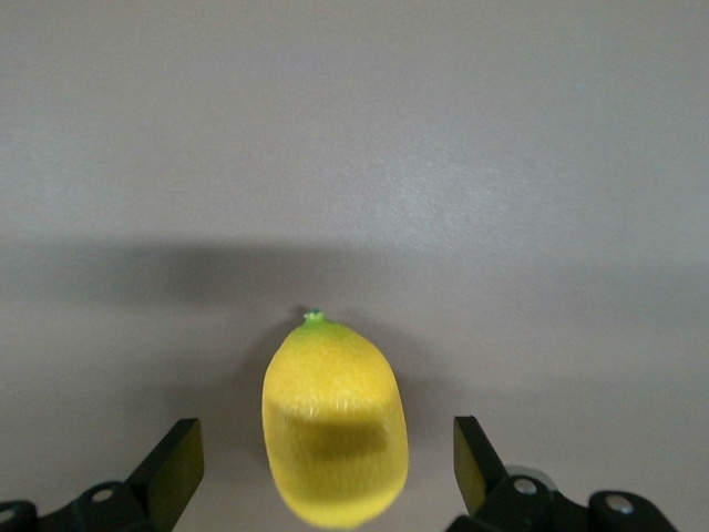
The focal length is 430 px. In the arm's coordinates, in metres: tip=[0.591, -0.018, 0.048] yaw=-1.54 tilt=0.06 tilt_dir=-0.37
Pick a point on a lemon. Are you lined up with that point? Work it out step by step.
Lemon: at (330, 407)
Spot straight below the gripper: (329, 423)
Gap right in the image ≈ 0.001 m
Gap up in the image ≈ 0.008 m
Image right, in the arm's axes = (cos(yaw), sin(yaw)) = (cos(-1.54), sin(-1.54)) = (0.031, -1.000)
Image up, in the arm's axes = (-sin(yaw), cos(yaw)) = (1.000, 0.031)
Move = gap right × image right + gap up × image up = 0.001 × (0.031, -1.000) + 0.008 × (1.000, 0.031) = (0.008, -0.001) m
New position = tip + move = (0.591, -0.018) + (0.008, -0.001) = (0.599, -0.019) m
Length of the move = √(0.008² + (-0.001)²) = 0.008 m
Lined up (within 0.02 m)? 0.008 < 0.02, so yes
